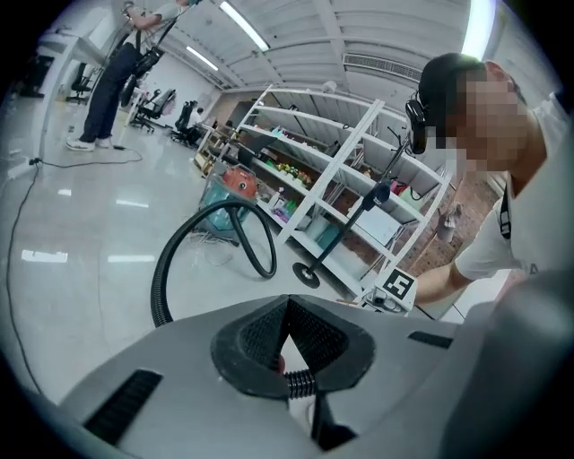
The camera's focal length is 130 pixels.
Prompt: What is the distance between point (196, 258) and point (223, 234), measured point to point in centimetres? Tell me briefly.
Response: About 24.3 centimeters apart.

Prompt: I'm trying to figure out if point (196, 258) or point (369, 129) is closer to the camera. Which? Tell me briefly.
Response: Point (196, 258) is nearer the lens.

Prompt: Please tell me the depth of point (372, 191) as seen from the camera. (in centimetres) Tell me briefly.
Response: 87.7 centimeters from the camera.

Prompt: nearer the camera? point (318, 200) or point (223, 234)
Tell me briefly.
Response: Point (223, 234) is closest.

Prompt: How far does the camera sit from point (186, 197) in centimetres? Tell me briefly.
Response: Close to 99.1 centimeters.

